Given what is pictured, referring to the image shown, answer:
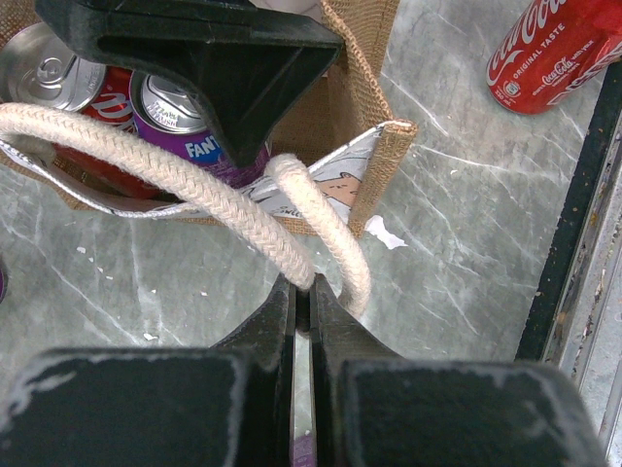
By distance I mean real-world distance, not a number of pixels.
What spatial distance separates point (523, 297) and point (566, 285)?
0.042 metres

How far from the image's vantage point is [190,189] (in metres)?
0.106

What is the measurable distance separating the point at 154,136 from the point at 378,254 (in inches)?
6.85

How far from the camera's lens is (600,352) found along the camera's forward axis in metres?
0.276

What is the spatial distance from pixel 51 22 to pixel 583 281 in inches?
13.61

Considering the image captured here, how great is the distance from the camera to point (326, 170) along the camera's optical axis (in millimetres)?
154

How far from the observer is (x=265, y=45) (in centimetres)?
12.7

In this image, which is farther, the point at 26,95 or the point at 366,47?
the point at 366,47

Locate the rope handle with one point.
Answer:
(175,185)

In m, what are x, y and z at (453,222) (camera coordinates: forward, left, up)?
(0.290, -0.109, 0.010)

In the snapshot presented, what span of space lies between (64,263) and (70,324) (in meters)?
0.045

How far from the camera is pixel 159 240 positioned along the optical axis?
28.3 cm

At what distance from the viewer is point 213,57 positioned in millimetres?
125

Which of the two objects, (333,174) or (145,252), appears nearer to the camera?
(333,174)

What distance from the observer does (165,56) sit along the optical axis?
4.35 inches

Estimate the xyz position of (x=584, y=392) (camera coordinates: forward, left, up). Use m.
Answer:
(0.270, -0.197, -0.112)

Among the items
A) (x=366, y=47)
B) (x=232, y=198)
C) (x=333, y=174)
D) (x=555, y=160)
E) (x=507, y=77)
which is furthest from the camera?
(x=555, y=160)

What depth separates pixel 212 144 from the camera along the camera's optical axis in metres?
0.181
